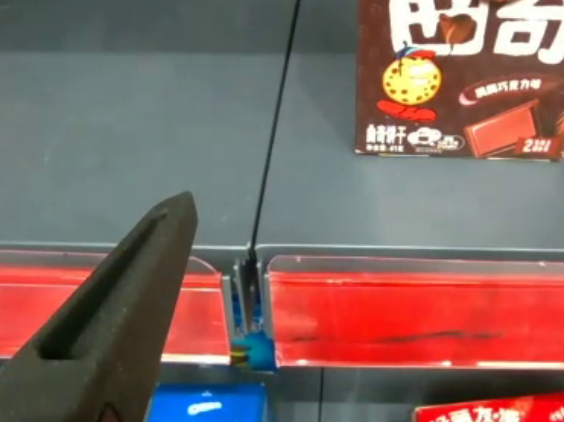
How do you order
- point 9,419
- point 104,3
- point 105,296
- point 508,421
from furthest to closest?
1. point 508,421
2. point 104,3
3. point 105,296
4. point 9,419

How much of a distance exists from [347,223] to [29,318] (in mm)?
152

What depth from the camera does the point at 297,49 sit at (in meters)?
0.298

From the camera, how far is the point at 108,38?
318 mm

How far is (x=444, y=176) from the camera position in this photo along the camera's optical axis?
23.0 centimetres

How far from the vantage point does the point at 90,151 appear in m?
0.260

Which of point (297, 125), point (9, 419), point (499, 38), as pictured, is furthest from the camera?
point (297, 125)

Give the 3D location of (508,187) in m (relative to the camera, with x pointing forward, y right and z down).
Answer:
(0.222, 0.108, -0.011)

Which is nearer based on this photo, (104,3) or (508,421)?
(104,3)

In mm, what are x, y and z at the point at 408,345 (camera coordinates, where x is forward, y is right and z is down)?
(223, 59, 63)

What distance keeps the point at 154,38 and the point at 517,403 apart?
0.458 meters

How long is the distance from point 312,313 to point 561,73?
15.3 cm

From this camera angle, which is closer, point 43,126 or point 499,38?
point 499,38

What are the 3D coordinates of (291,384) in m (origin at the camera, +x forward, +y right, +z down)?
(0.623, 0.013, 0.220)

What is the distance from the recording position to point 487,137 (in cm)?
22.9

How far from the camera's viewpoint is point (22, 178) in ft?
0.831

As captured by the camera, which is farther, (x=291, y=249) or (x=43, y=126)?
(x=43, y=126)

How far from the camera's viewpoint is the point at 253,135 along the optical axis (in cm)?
25.6

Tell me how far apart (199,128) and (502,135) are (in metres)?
0.151

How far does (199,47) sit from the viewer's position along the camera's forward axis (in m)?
0.306

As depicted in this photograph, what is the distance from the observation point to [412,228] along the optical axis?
0.213 metres

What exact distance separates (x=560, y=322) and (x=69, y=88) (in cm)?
28.0

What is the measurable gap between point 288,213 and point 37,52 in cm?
19.5
